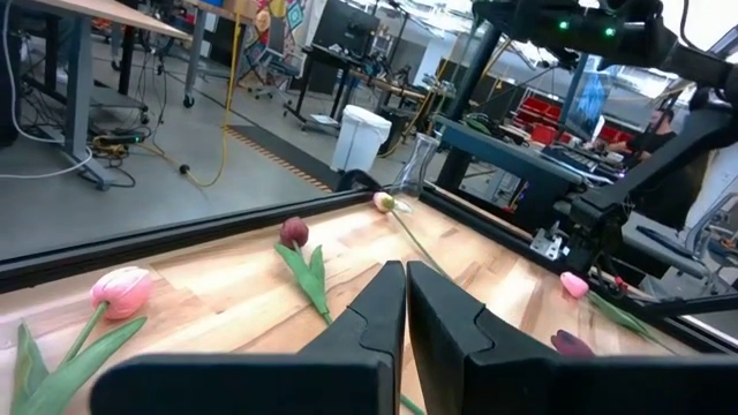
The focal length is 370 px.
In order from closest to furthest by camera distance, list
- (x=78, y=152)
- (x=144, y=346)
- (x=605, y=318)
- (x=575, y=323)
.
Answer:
(x=144, y=346), (x=575, y=323), (x=605, y=318), (x=78, y=152)

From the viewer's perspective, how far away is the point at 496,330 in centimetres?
6.5

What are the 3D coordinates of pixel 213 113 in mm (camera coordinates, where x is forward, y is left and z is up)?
(3796, 1618, 994)

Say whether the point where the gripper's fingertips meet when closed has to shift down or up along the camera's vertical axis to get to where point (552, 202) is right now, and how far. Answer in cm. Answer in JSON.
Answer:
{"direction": "up", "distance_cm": 4.2}

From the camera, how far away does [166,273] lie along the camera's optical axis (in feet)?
1.10

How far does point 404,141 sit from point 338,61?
1613 millimetres

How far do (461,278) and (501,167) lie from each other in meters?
0.61

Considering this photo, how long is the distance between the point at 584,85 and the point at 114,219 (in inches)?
77.95

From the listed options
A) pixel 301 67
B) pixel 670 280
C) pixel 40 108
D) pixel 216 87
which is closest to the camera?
pixel 670 280

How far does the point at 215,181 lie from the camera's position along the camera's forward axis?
2.46 m

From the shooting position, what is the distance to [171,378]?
0.115ft

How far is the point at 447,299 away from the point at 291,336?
274mm

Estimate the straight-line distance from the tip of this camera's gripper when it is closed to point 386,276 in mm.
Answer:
18

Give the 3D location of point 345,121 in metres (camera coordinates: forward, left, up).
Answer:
(3.324, 0.240, 0.794)

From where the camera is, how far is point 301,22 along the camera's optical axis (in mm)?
5552

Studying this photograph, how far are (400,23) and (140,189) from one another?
4.40 metres

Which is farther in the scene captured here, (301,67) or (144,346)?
(301,67)

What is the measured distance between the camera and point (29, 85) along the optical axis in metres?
2.47

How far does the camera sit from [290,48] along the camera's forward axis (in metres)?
5.54

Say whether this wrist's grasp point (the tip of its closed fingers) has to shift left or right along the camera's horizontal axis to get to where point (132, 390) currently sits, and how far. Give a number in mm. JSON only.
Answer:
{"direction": "left", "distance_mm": 33}

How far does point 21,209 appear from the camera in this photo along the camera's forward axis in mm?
1588

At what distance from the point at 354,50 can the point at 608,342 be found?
4.40 m

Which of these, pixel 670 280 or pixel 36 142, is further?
pixel 36 142

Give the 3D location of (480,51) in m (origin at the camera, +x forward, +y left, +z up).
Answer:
(1.115, -0.323, 0.479)

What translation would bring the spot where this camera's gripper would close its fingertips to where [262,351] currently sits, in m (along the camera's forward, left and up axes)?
(0.188, 0.098, -0.093)

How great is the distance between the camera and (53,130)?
213.5cm

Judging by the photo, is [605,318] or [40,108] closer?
[605,318]
